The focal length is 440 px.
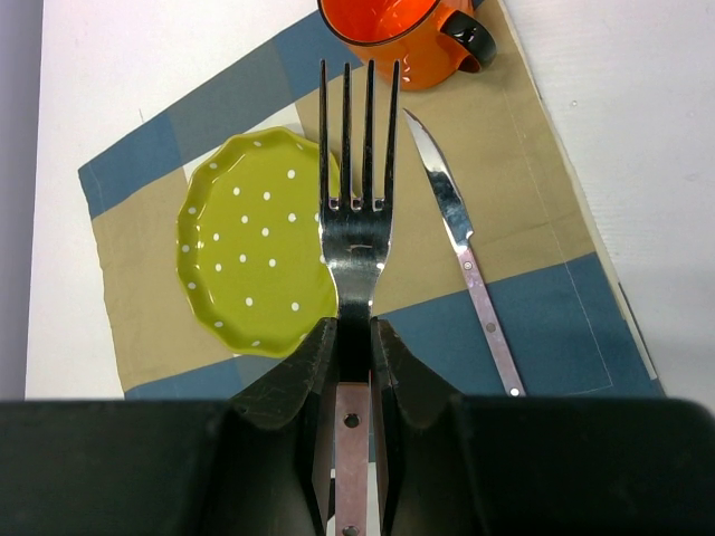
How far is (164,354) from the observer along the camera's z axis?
445 mm

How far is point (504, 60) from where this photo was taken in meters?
0.305

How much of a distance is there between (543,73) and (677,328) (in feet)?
0.610

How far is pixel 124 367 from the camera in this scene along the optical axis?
468 millimetres

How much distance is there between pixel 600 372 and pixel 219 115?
0.381 metres

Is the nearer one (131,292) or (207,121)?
(207,121)

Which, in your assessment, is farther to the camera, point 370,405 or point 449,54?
point 449,54

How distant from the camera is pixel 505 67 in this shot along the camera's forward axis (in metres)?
0.305

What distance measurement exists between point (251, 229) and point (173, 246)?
0.102m

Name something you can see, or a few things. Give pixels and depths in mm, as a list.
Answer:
- checked placemat (536, 191): 296 mm
- fork (358, 207): 139 mm
- green dotted plate (251, 251): 393 mm
- knife (463, 262): 316 mm
- orange mug (397, 39): 256 mm

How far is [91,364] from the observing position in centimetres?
49.7

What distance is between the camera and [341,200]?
0.452ft

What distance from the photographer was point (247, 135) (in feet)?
1.245

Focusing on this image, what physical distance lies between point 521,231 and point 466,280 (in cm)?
5.0

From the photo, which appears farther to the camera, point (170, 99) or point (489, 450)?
point (170, 99)

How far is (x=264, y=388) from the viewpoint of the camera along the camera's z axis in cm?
8.6

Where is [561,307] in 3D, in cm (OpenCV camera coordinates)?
(13.8, 2.7, 29.0)

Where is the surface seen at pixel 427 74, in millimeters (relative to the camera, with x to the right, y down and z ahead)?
(52, -135, 308)
